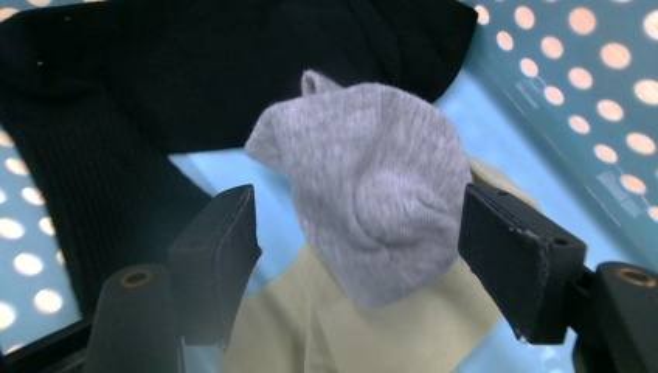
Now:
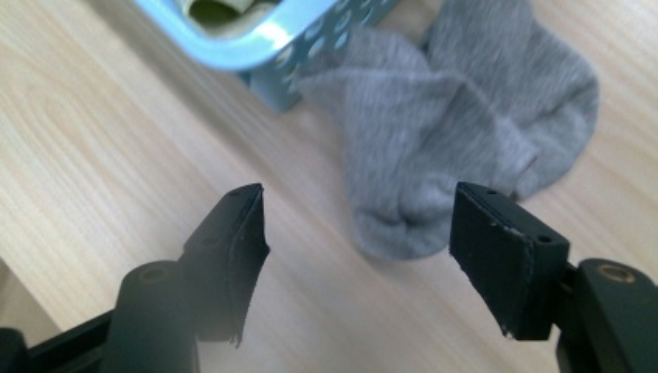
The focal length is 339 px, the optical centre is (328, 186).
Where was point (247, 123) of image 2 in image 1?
out of view
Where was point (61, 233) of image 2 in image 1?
out of view
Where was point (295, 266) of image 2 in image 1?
out of view
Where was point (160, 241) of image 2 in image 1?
out of view
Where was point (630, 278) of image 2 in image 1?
on the gripper
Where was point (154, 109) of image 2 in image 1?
out of view
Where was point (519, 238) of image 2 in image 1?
on the gripper
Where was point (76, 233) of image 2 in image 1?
out of view
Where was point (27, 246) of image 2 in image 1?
out of view
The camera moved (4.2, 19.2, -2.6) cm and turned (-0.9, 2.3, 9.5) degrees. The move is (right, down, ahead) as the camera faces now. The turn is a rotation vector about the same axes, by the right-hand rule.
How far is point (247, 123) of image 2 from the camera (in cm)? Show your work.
Same point in image 1: out of view, so can't triangulate
Estimated depth ≈ 17.6 cm
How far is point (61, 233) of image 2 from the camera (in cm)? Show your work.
Same point in image 1: out of view, so can't triangulate
Estimated depth ≈ 17.8 cm
